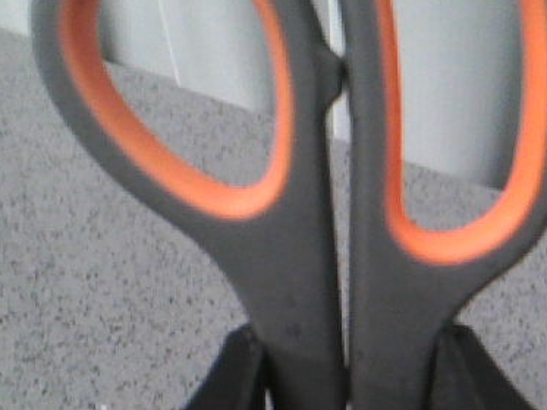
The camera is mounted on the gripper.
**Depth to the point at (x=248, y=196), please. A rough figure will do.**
Somewhere near 10 centimeters.

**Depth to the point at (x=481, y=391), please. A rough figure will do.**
Somewhere near 9 centimeters.

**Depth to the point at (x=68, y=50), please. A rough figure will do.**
Somewhere near 10 centimeters.

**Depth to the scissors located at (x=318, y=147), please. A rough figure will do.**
Somewhere near 10 centimeters.

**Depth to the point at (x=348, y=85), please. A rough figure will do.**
Somewhere near 11 centimeters.

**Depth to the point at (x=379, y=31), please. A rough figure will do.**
Somewhere near 10 centimeters.

